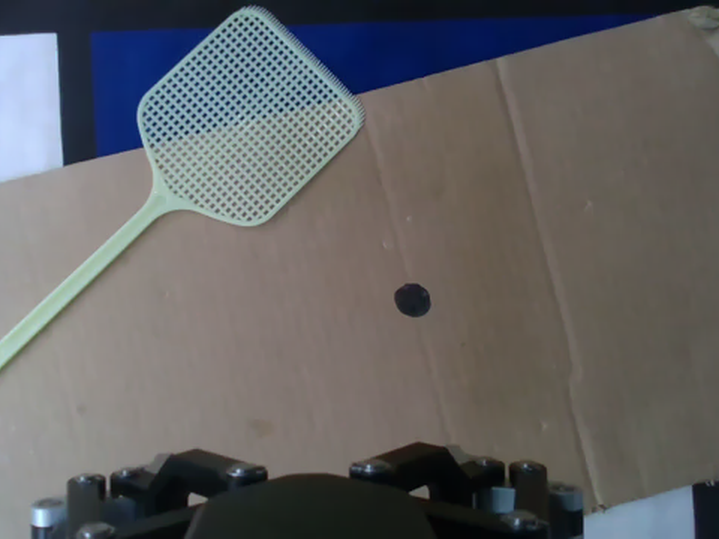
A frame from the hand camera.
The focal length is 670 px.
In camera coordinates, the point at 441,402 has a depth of 0.423 m.
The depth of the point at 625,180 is 0.432 m.
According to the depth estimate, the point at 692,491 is 0.437 m from the camera.
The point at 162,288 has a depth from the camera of 0.410 m.
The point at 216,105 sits 0.415 m from the camera.
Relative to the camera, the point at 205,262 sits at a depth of 0.412 m.
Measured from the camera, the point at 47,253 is 0.405 m away.
